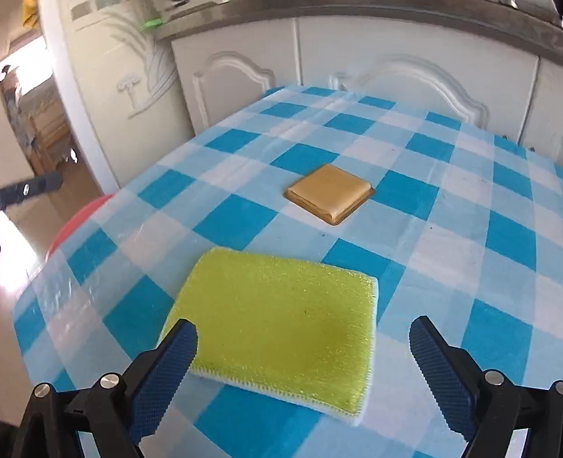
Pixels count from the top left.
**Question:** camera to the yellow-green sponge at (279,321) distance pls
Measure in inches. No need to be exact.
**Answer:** Around 6 inches

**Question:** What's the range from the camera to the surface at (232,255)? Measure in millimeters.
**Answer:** Around 192 millimeters

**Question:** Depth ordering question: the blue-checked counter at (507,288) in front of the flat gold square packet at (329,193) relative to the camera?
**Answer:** Yes

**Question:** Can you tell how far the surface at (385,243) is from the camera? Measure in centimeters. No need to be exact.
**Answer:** Around 20 centimeters

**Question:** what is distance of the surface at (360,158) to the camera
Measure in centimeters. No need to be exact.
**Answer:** Around 29 centimeters

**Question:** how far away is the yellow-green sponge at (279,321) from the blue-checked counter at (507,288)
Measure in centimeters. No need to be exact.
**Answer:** Around 17 centimeters

